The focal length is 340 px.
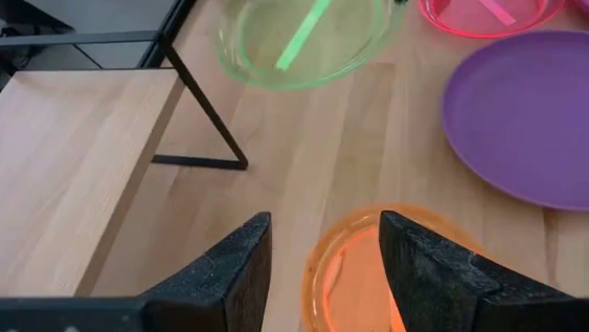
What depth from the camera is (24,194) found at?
25.1 centimetres

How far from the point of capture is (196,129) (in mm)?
442

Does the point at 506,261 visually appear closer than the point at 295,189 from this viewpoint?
Yes

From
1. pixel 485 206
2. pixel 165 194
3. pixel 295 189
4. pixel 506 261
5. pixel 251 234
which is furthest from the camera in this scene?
pixel 165 194

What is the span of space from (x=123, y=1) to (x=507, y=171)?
2.875 metres

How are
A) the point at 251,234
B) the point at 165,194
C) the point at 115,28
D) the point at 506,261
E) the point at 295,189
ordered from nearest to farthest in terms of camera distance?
1. the point at 251,234
2. the point at 506,261
3. the point at 295,189
4. the point at 165,194
5. the point at 115,28

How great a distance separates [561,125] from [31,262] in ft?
1.465

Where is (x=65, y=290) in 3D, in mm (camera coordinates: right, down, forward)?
(-141, 77, 205)

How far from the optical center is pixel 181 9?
1.869ft

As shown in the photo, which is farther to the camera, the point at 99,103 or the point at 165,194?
the point at 165,194

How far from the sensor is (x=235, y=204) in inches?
14.66

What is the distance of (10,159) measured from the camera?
27.3 centimetres

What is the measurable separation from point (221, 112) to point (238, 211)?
0.147 metres

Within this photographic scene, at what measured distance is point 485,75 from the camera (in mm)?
356

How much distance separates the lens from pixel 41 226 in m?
0.233

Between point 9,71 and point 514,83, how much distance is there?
1.663ft

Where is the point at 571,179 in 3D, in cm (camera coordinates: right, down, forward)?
(23.8, 1.2, 28.7)

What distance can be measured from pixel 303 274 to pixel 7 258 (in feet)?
0.736

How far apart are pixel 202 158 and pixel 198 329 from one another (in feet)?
1.246

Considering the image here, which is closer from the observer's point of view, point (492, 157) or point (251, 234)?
point (251, 234)

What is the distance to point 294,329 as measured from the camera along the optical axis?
0.966 feet

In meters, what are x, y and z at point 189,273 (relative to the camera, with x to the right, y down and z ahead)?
(-0.021, 0.021, 0.066)

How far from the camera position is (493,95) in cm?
34.6
